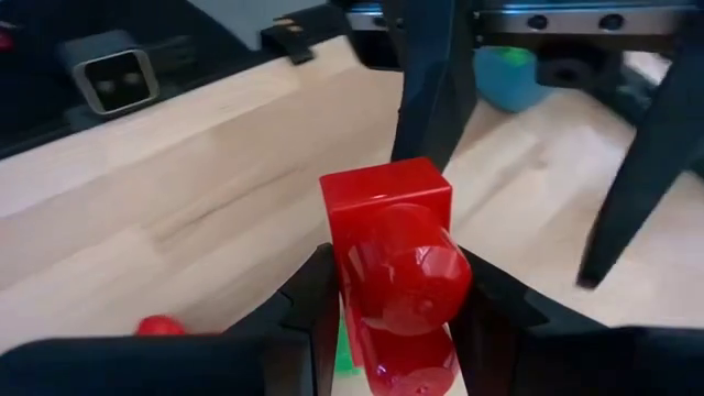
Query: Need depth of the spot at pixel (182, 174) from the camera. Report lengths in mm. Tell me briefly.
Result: That's 258 mm.
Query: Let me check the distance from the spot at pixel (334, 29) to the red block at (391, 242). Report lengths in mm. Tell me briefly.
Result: About 369 mm apart.
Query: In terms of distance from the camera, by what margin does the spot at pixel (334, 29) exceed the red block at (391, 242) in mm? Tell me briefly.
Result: About 314 mm further away.
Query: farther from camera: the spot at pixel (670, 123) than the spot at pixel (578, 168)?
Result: No
